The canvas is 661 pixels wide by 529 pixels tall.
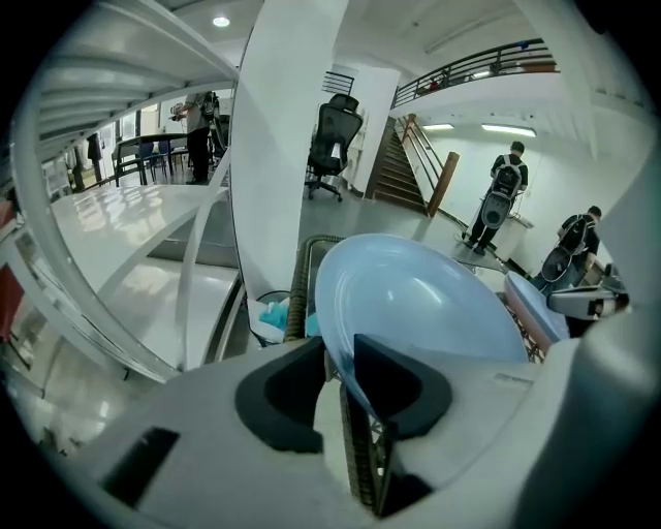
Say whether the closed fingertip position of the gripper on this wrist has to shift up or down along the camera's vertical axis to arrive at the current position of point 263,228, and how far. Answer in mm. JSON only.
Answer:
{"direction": "up", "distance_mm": 156}

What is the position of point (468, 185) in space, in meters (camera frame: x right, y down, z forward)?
(3.153, -1.745, 2.791)

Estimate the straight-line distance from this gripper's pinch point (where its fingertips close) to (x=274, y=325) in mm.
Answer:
432

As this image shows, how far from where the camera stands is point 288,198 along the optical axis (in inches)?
19.13

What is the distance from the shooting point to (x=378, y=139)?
6.166ft

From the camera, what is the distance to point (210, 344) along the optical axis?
0.433 metres

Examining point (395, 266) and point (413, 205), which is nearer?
point (395, 266)

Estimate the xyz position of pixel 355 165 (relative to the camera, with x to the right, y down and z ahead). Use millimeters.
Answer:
(361, -1631, 2461)

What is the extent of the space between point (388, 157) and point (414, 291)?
3.793m

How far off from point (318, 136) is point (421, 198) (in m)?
2.373

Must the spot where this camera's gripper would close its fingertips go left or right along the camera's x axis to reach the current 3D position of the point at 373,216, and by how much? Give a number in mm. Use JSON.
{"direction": "right", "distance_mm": 421}

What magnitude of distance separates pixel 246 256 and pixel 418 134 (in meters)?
4.740

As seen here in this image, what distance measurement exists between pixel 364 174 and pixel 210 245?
232.4 cm

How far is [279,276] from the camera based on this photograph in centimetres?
65.4

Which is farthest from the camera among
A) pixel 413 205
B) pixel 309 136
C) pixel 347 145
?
pixel 413 205

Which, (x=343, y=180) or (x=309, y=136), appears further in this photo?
(x=343, y=180)

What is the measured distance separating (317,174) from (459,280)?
1947mm

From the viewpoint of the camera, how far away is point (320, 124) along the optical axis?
1233mm

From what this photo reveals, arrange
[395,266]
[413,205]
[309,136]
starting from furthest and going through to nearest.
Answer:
[413,205] → [309,136] → [395,266]

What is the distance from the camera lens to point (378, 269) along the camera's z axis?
0.160 m

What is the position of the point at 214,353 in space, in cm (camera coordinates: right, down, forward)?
(-45.9, 36.1, 44.6)

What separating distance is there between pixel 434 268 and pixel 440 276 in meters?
0.013

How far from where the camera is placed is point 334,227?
4.028 ft

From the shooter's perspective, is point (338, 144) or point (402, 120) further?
point (402, 120)

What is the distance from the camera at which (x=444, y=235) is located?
6.229 ft

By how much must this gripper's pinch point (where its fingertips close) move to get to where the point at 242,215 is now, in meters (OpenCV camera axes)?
(-0.302, -0.192, 0.329)

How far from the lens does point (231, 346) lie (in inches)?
21.03
